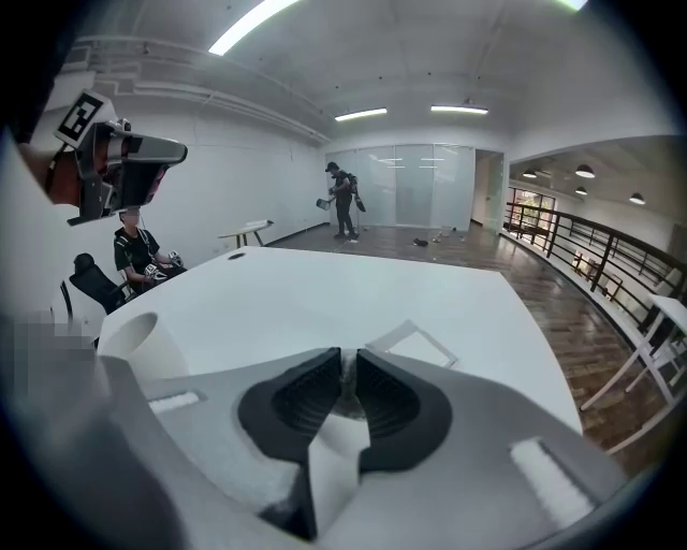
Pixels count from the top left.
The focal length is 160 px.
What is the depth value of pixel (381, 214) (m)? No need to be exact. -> 4.4 meters
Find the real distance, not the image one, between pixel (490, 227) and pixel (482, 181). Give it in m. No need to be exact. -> 1.5 meters
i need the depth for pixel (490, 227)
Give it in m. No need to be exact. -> 3.7 meters
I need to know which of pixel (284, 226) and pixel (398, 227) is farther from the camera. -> pixel (398, 227)
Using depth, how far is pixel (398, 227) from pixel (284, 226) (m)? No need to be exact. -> 2.9 meters
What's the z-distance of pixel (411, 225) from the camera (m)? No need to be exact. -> 4.2 meters
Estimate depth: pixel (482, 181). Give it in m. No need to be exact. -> 3.7 meters
